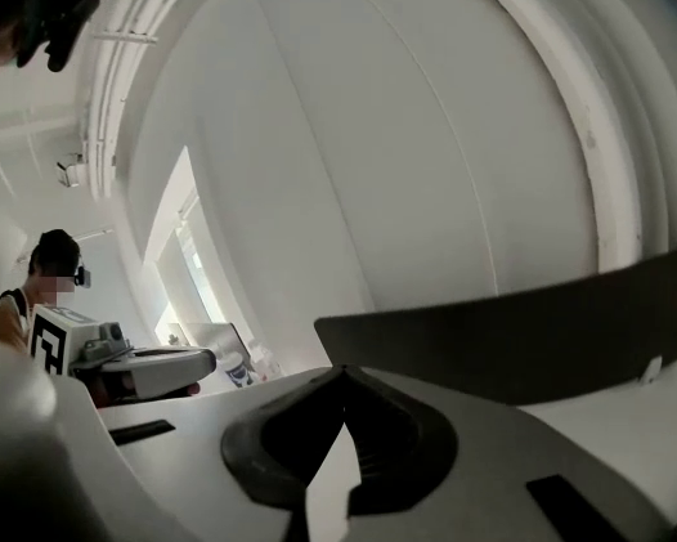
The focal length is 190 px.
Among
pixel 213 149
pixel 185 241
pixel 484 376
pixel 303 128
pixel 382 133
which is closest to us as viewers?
pixel 484 376

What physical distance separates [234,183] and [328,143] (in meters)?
0.363

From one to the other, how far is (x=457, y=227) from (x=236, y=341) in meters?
0.795

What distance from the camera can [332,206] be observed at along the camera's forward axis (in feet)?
1.464

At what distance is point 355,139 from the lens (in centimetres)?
37.1

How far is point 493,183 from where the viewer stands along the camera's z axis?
0.913 ft

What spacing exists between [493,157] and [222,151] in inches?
30.68

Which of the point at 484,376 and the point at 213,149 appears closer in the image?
the point at 484,376

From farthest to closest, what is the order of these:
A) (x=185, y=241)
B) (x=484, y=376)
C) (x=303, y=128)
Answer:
1. (x=185, y=241)
2. (x=303, y=128)
3. (x=484, y=376)

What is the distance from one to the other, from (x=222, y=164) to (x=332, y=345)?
2.264 ft

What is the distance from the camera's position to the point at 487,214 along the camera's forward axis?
0.989 ft

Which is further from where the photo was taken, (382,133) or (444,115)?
(382,133)

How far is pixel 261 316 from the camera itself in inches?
26.51

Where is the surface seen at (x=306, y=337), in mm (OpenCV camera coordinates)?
(-100, 211, 592)

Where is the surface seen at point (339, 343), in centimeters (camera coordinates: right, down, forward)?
(0.1, 15.6, 40.6)

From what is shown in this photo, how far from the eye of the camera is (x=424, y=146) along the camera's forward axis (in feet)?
1.035

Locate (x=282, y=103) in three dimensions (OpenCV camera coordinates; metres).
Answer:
(-0.151, -0.443, 0.412)

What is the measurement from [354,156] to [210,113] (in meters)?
0.643

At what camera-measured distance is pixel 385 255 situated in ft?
1.397

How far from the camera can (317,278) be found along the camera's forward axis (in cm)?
52.2

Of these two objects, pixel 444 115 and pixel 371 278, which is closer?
pixel 444 115

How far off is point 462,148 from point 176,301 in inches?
91.45

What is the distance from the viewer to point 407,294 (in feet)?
1.402
